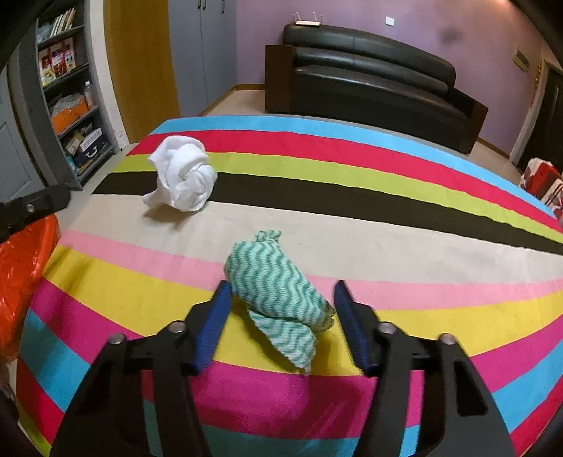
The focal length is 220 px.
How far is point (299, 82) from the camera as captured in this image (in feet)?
3.960

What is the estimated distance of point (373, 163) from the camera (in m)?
0.243

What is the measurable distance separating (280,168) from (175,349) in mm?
199

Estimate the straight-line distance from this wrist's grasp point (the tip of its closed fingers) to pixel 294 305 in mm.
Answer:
22

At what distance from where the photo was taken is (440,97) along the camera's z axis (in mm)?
1260

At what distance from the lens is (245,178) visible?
8.35 inches

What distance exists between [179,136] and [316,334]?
0.183 m

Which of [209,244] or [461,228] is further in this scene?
[461,228]

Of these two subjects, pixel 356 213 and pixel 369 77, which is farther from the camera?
pixel 369 77

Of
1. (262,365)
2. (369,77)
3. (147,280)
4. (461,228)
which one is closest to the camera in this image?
(262,365)

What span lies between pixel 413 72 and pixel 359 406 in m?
2.203

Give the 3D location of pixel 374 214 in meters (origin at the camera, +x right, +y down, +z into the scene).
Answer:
(0.084, -0.016, 0.189)

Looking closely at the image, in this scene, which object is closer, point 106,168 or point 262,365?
point 262,365

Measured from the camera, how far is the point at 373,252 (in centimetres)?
16.3

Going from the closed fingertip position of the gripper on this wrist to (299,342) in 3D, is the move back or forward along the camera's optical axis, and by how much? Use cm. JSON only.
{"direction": "back", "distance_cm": 2.6}

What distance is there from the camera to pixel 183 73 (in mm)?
936

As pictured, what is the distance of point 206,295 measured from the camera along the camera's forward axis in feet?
0.444

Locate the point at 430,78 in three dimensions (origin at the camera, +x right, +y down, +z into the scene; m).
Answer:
(1.344, -1.410, 1.254)

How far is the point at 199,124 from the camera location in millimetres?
302

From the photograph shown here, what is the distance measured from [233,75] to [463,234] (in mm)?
2287

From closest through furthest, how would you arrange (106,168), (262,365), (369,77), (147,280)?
1. (262,365)
2. (147,280)
3. (106,168)
4. (369,77)

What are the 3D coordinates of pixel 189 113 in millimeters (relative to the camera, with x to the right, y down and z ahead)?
(-607, -767, 1159)

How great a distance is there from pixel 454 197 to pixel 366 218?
15.9 cm

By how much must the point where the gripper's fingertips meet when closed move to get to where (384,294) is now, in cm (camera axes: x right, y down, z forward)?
(7.1, 0.8, 1.1)

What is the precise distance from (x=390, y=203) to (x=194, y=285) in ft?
0.633

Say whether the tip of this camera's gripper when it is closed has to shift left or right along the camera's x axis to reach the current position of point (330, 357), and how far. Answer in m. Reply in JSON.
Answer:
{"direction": "right", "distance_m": 0.028}

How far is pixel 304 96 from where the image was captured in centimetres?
128.9
